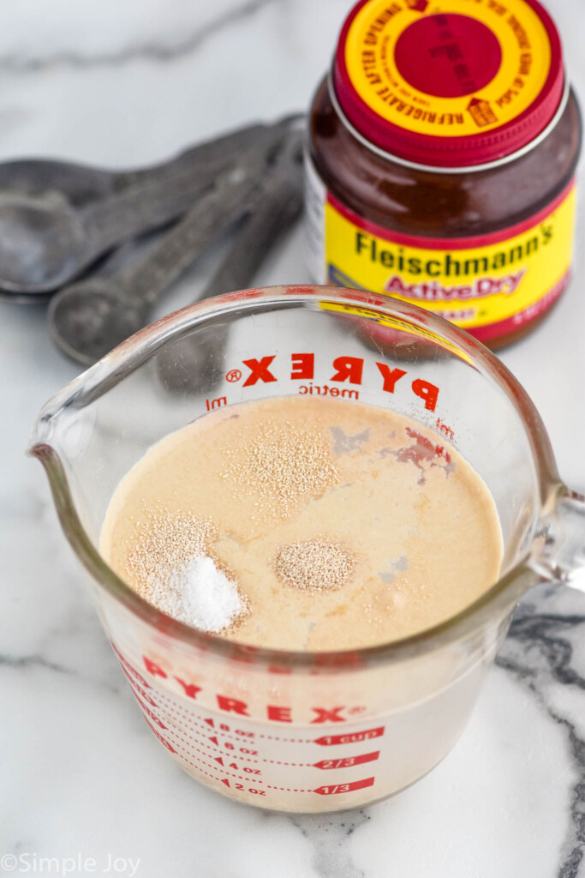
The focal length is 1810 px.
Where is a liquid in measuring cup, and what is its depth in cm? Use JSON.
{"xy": [304, 586], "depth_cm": 35.2}
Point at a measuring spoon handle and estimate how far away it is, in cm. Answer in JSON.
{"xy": [164, 195], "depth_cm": 45.8}
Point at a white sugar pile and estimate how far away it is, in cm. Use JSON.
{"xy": [199, 596], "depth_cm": 35.1}
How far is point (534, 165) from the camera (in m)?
0.398
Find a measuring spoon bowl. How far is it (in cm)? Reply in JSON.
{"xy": [92, 319], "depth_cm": 44.2}
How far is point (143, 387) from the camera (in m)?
0.371
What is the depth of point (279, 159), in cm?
46.3
